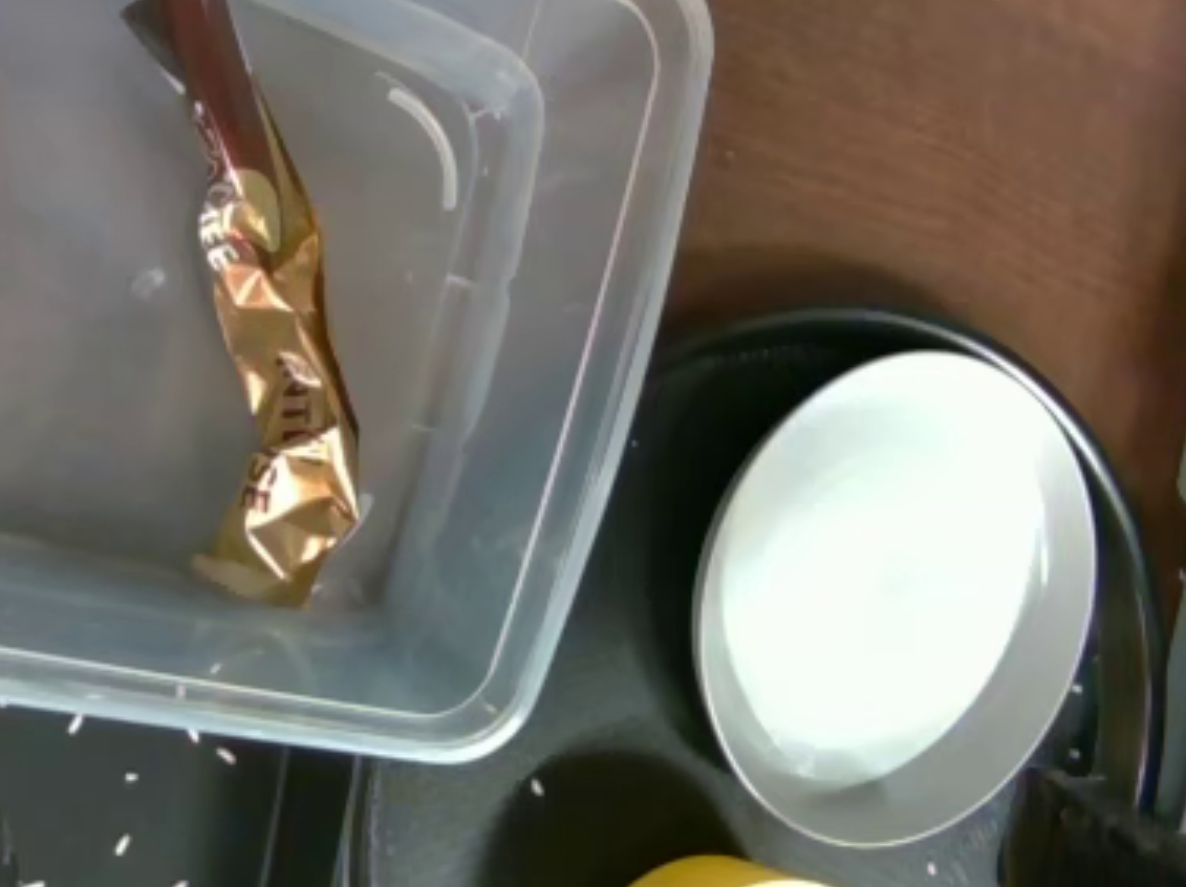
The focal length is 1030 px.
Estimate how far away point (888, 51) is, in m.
0.38
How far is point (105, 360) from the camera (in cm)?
28.3
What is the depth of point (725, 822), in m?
0.38
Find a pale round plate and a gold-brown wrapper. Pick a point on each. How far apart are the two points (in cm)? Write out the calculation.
Pale round plate: pixel (895, 592), depth ≈ 39.8 cm
Gold-brown wrapper: pixel (294, 517), depth ≈ 27.7 cm
Gap in the image plane ≈ 21.2 cm
Depth gap = 39.8 - 27.7 = 12.1 cm
Straight-line distance = √(gap in the image plane² + depth gap²) = √(21.2² + 12.1²) = 24.4 cm
